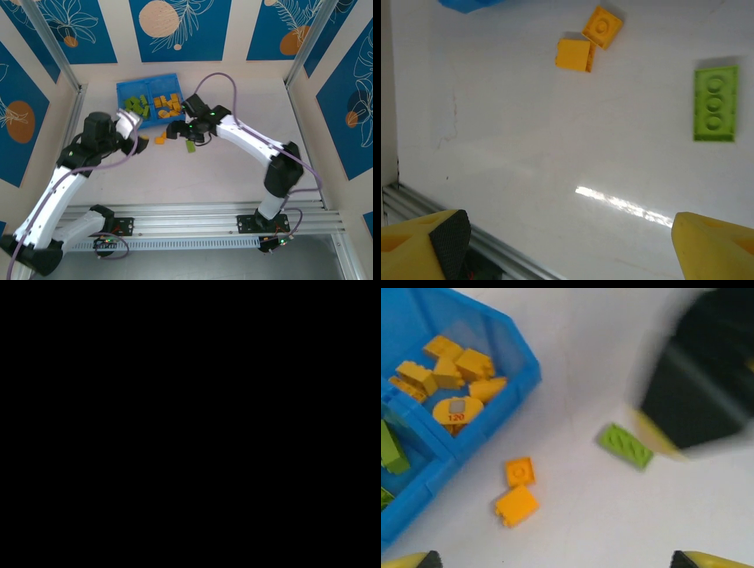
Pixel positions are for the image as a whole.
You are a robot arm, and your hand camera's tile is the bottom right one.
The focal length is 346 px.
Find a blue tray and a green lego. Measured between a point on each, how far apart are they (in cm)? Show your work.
Blue tray: at (499, 326), depth: about 39.9 cm
Green lego: at (625, 447), depth: about 41.0 cm
Difference in the image plane: about 20.4 cm
Depth difference = 41.0 - 39.9 = 1.1 cm
Straight-line distance = sqrt(difference in the image plane^2 + depth difference^2) = sqrt(20.4^2 + 1.1^2) = 20.4 cm
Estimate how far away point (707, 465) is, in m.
0.401
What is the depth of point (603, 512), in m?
0.382
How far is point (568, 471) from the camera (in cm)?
40.9
